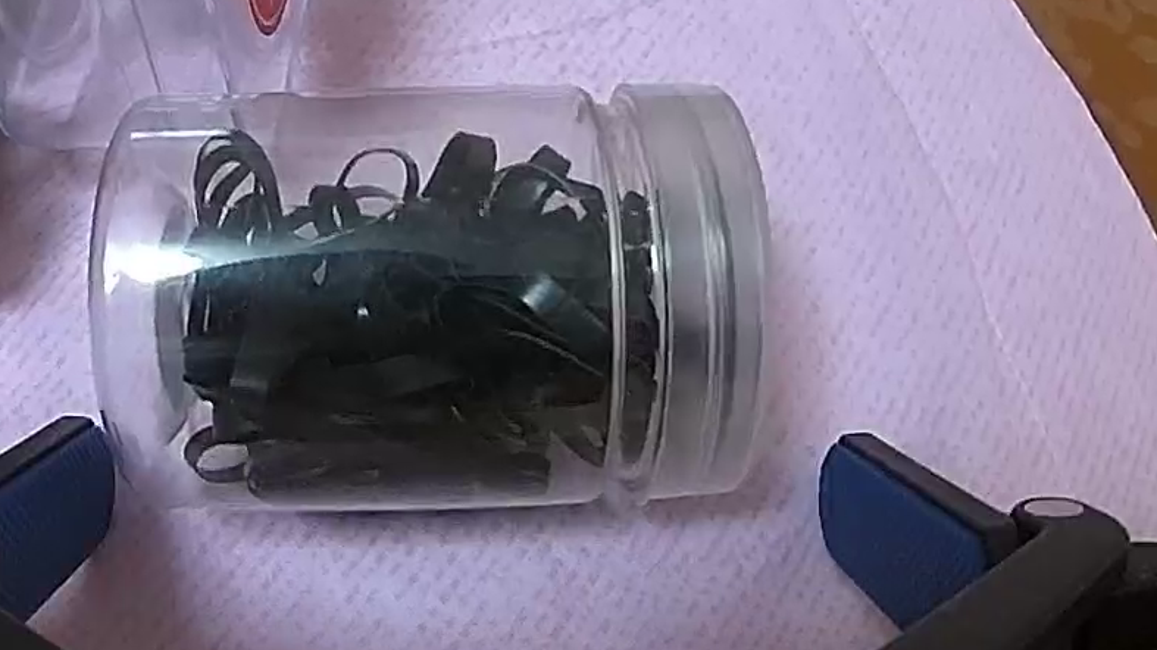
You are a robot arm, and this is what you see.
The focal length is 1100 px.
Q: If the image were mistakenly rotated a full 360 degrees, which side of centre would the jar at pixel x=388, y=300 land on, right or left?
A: left
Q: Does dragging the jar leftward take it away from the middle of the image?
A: yes
